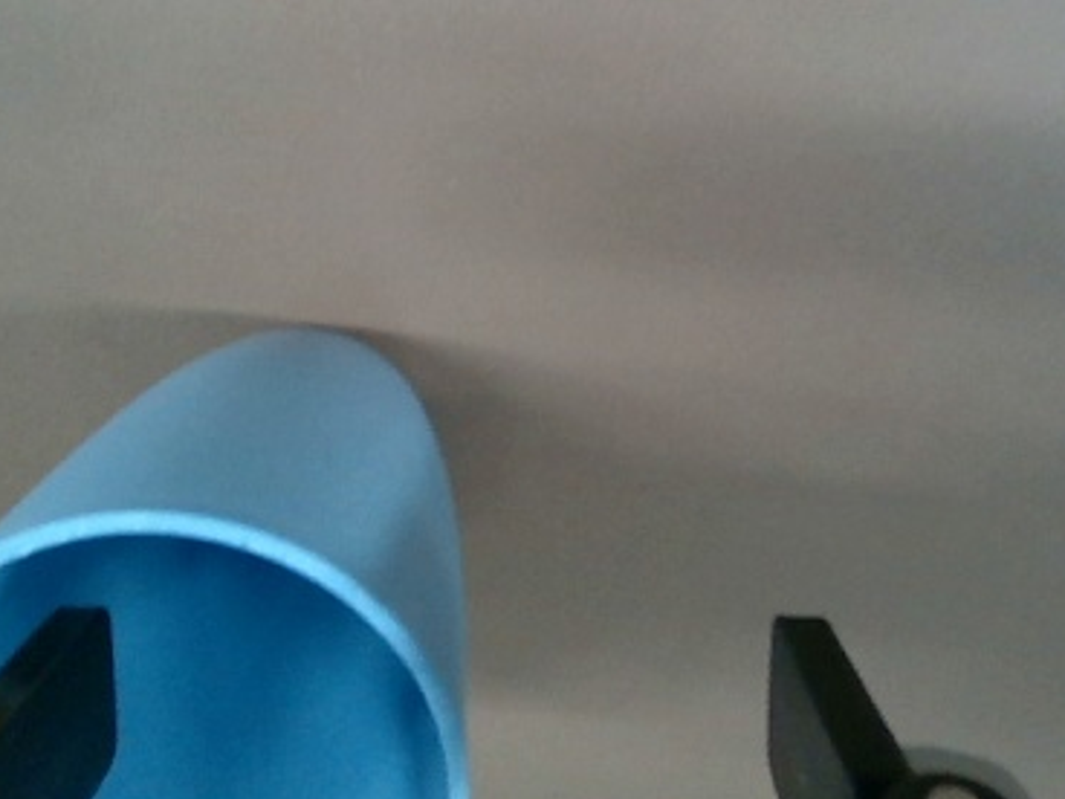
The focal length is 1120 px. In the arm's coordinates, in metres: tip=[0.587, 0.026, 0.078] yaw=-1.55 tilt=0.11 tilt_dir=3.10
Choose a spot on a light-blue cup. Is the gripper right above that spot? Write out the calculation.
Light-blue cup: at (259, 516)
Where the gripper would land: (451, 640)
Offset right in the picture ~ -0.023 m
Offset up in the picture ~ 0.027 m
Picture right, in the arm's axes = (cos(yaw), sin(yaw)) = (cos(-1.55), sin(-1.55)) = (0.021, -1.000)
Picture up, in the arm's axes = (-sin(yaw), cos(yaw)) = (1.000, 0.021)
Move = offset right * picture right + offset up * picture up = -0.023 * (0.021, -1.000) + 0.027 * (1.000, 0.021) = (0.027, 0.024) m
New position = tip + move = (0.587, 0.026) + (0.027, 0.024) = (0.614, 0.050) m
Length of the move = sqrt(0.027**2 + 0.024**2) = 0.036 m
Lined up (within 0.02 m)? 0.036 >= 0.02, so no
